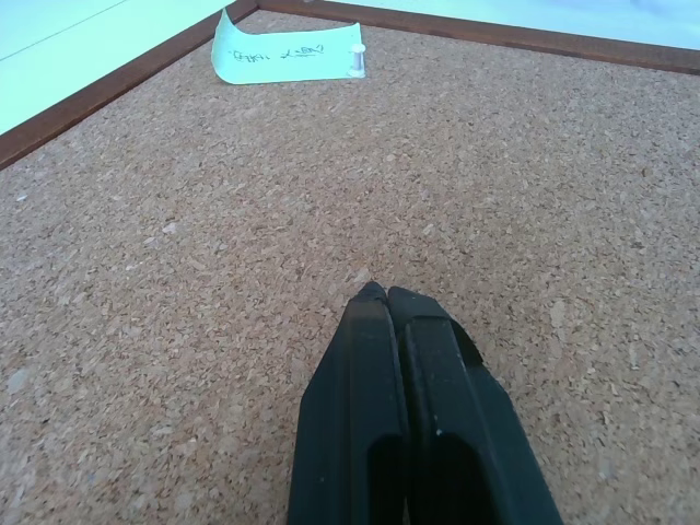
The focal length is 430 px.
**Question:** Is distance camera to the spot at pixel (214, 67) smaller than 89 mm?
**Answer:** No

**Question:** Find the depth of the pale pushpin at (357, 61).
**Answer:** 192 mm, roughly.

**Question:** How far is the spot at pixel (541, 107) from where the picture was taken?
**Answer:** Estimated at 167 mm.

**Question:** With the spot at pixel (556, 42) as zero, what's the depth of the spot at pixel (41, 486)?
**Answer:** Roughly -111 mm.

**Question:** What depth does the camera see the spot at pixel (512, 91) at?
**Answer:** The depth is 175 mm.

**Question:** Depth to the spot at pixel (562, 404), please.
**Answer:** About 94 mm.

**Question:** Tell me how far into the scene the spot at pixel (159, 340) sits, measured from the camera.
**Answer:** 107 mm or so.

